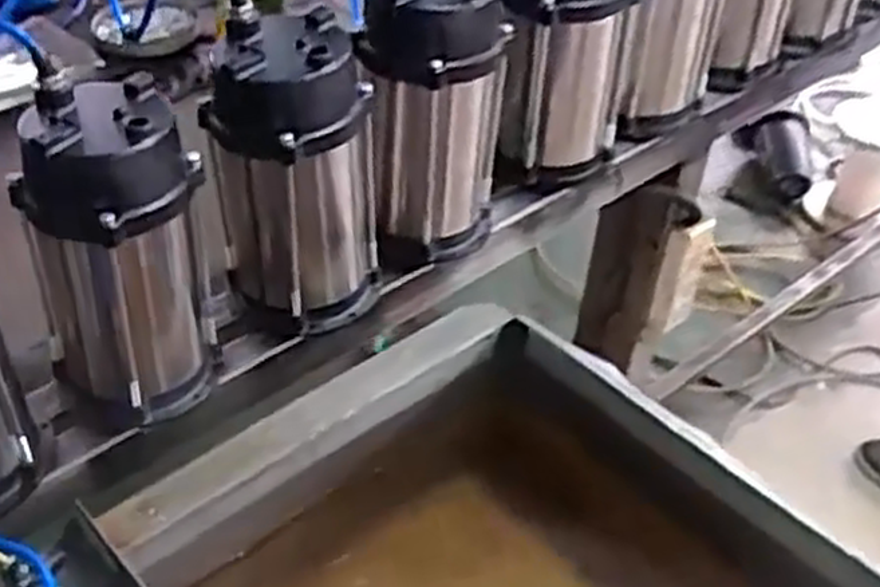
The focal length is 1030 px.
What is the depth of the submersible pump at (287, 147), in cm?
87.0
